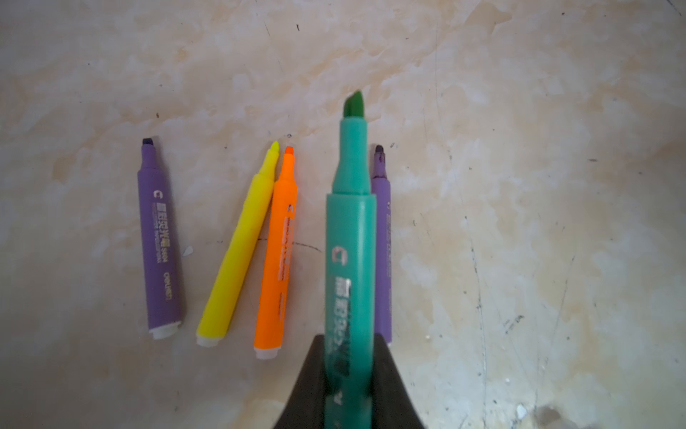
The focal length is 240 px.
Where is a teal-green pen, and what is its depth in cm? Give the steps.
Location: (351, 201)
Opposite edges: (326, 259), (374, 260)
Span in the image = √((374 - 326)² + (260 - 259)²) = 48 px
Actual span ≈ 1.4 cm
Depth = focal length · actual span / span in the image = 240 · 1.4 / 48 = 7.0 cm
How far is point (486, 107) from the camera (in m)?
0.19
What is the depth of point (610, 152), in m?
0.18
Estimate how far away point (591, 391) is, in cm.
14.1
